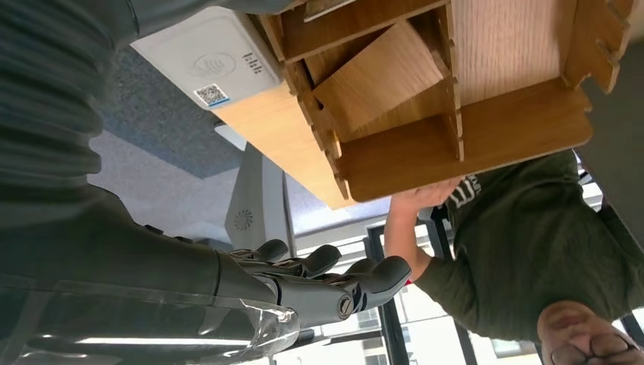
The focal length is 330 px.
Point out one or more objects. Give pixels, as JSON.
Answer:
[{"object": "white card reader", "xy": [208, 57]}]

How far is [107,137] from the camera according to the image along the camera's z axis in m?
1.233
